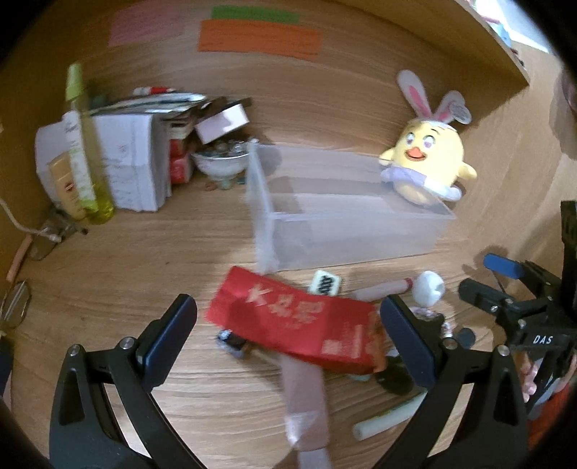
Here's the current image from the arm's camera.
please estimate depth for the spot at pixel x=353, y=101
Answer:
36.1 centimetres
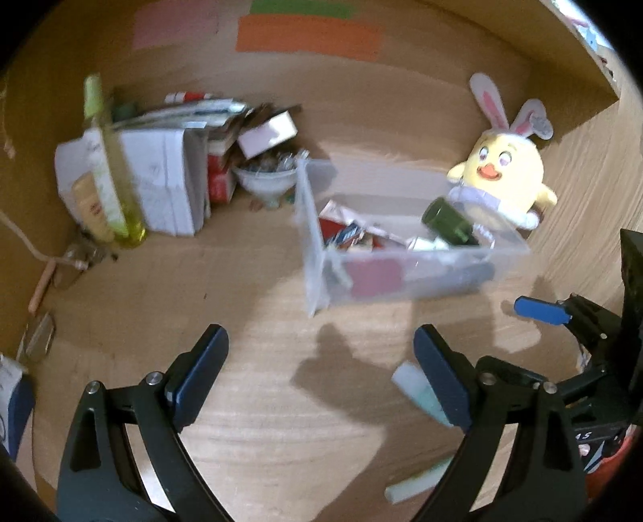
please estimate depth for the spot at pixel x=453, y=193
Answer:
33.7 centimetres
